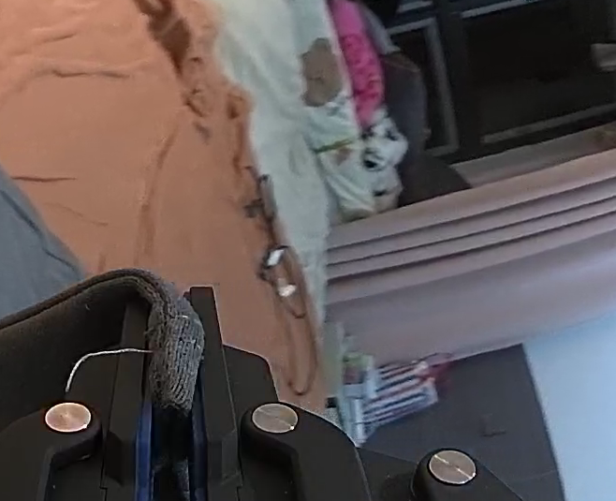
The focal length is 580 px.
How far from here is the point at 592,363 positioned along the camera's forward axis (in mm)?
2130

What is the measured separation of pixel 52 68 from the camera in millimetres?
422

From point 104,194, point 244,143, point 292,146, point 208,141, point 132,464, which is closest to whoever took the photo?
point 132,464

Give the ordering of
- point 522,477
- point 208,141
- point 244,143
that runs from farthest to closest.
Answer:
point 522,477 > point 244,143 > point 208,141

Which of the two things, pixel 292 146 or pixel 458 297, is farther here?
pixel 458 297

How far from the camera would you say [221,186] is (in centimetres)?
74.0

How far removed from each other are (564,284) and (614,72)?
1.283m

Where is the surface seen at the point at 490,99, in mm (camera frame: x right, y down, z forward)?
(923, -692, 2672)

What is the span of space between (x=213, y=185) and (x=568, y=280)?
1.772 meters

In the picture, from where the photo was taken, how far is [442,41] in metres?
2.473

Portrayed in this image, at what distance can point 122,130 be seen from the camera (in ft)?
1.764

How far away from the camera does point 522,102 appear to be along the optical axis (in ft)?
8.821

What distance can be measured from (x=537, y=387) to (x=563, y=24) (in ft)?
5.474

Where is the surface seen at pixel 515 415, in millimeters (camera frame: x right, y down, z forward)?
(815, 642, 2053)

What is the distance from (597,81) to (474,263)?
1.428 m

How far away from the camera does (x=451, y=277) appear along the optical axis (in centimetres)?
202.0

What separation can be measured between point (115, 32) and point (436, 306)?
174.3cm

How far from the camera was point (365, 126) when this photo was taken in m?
1.892

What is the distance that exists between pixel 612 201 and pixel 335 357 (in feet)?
3.697

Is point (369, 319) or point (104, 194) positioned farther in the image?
point (369, 319)

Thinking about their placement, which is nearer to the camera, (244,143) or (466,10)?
(244,143)

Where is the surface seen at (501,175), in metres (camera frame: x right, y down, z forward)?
(0.943, -0.321, 2.653)

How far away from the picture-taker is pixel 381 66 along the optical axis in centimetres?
188.8
